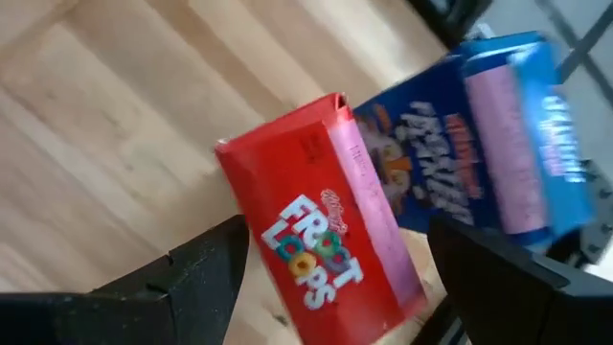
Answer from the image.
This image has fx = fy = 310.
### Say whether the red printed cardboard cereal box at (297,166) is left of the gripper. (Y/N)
Y

